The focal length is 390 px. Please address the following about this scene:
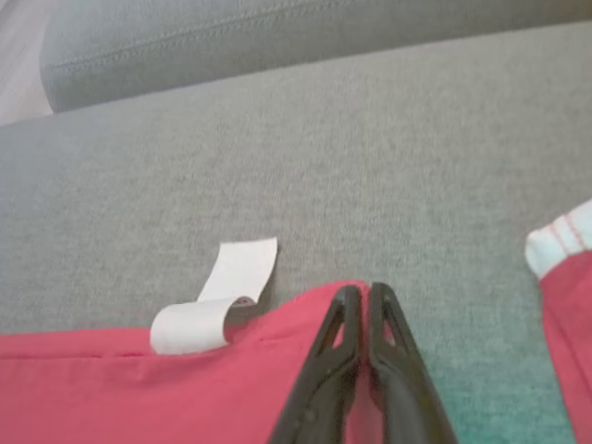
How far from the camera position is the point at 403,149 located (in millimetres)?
169

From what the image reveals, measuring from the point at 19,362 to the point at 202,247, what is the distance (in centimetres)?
8.2

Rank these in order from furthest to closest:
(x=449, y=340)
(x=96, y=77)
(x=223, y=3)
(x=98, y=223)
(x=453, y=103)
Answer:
(x=96, y=77) → (x=223, y=3) → (x=98, y=223) → (x=453, y=103) → (x=449, y=340)

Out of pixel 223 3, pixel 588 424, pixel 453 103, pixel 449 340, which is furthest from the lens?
pixel 223 3

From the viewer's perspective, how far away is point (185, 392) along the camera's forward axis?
0.427 feet

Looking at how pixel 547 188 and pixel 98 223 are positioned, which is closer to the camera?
pixel 547 188

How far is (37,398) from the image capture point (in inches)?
5.90

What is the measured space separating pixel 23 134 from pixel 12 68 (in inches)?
50.78

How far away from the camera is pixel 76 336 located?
16.1 cm

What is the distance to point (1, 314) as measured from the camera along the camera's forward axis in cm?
18.5

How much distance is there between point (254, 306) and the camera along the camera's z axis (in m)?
0.144

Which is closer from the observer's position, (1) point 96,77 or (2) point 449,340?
(2) point 449,340

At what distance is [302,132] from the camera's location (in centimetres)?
19.7

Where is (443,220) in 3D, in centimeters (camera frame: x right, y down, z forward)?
(5.5, -0.1, 14.1)

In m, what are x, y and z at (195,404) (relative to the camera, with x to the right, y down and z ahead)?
(-0.032, 0.058, 0.126)

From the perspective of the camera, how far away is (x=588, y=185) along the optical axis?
13.1 centimetres

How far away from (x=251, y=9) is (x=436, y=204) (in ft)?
0.950

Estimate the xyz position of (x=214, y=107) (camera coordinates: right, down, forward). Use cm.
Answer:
(-4.4, -6.3, 23.8)

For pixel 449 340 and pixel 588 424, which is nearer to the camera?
pixel 588 424

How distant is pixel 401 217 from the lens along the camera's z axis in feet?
0.484

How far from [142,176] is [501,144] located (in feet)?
0.561

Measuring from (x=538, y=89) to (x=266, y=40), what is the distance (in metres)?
0.255

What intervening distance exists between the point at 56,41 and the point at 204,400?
441 millimetres
